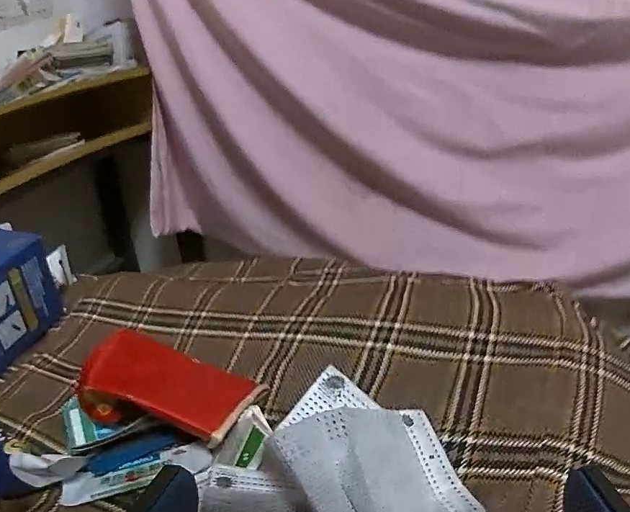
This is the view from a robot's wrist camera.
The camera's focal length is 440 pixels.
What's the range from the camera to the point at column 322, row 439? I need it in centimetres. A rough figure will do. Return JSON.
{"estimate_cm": 13}
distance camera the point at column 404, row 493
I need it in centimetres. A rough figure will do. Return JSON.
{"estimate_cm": 13}
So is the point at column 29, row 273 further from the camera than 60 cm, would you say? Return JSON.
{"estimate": false}
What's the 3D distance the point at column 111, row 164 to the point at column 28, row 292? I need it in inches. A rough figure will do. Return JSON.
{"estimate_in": 40}
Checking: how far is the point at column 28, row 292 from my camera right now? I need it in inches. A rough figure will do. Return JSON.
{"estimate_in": 12}
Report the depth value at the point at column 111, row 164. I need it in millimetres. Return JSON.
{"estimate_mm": 1206}
